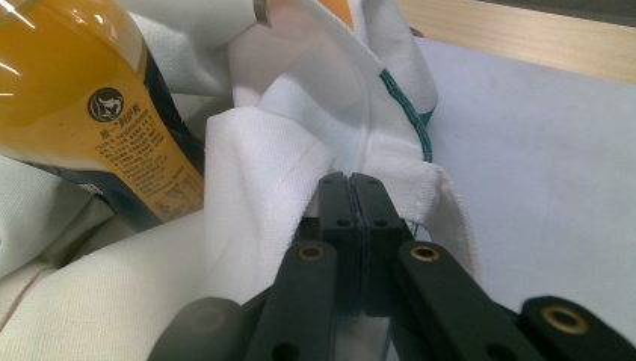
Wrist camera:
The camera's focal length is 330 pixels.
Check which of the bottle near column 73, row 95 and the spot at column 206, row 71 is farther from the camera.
The spot at column 206, row 71, it's more distant.
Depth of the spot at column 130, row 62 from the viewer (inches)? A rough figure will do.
That's 4 in.
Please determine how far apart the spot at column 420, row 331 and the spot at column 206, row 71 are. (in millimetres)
Roughly 170 mm in a straight line.
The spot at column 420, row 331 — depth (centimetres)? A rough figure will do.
Approximately 6 cm.
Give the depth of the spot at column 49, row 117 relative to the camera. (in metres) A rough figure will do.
Estimated at 0.09 m.
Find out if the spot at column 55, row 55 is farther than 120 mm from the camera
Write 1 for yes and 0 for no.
0
